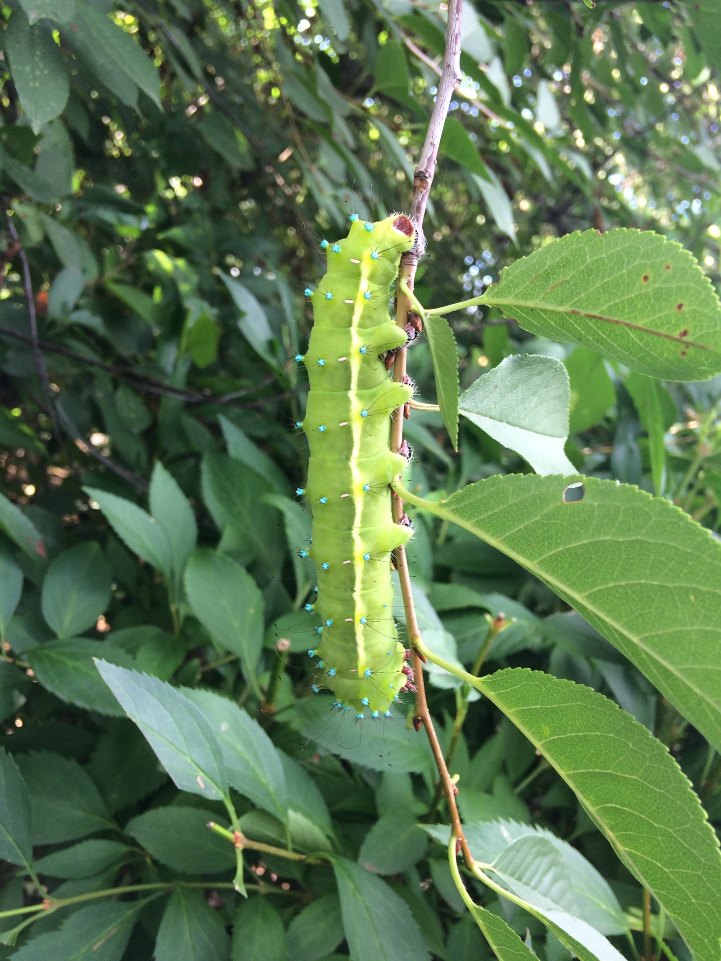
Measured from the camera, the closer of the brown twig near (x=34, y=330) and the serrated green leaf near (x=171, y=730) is the serrated green leaf.
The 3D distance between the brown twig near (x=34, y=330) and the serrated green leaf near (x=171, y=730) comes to 8.0 inches.
